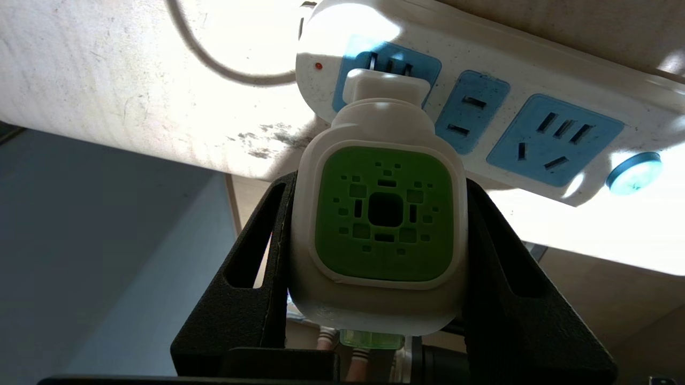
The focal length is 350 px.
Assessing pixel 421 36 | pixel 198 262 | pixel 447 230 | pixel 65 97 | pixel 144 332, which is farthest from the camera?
pixel 198 262

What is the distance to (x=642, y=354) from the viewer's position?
1559mm

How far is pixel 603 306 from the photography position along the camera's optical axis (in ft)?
4.830

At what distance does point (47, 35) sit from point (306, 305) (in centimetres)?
20.8

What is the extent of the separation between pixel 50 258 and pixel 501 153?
1151 mm

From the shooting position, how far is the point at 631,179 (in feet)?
0.501

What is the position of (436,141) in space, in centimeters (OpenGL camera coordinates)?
(2.9, 1.7, -10.6)

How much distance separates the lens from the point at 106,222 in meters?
1.016

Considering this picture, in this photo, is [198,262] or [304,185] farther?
[198,262]

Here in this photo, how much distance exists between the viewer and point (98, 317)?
84.5cm

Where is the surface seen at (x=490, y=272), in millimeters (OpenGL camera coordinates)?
(38, -19, -88)

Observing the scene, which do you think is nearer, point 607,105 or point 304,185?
point 304,185

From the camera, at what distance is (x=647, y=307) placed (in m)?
1.420

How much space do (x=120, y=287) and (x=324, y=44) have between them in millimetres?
1003

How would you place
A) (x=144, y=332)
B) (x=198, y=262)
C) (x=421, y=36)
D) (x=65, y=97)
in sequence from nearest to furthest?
1. (x=421, y=36)
2. (x=65, y=97)
3. (x=144, y=332)
4. (x=198, y=262)

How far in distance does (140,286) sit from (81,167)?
0.500 metres

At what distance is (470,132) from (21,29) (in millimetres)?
239

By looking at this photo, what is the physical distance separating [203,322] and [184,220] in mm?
1120

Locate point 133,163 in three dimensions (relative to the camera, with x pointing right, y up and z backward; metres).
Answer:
(-0.716, 0.117, -1.182)

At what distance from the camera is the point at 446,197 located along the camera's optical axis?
99mm

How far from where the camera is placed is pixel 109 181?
1.114 m

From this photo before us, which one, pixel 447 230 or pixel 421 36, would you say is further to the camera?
pixel 421 36

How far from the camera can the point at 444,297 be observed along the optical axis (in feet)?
0.307
